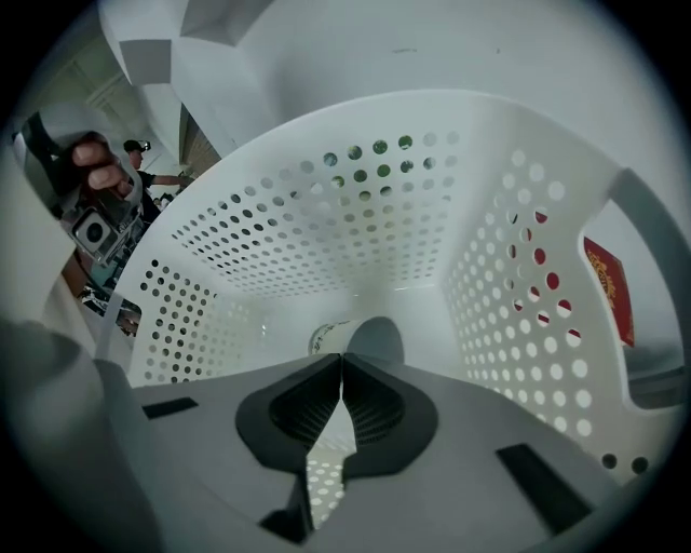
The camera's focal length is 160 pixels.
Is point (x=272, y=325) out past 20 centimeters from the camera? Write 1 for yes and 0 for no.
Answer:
1
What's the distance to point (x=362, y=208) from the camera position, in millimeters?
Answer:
122
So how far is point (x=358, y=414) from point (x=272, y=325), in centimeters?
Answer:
20.9
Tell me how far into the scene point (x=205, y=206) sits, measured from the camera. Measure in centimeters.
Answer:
10.9
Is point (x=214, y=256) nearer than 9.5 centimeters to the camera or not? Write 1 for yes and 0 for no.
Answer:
0
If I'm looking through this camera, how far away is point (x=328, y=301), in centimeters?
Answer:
23.9
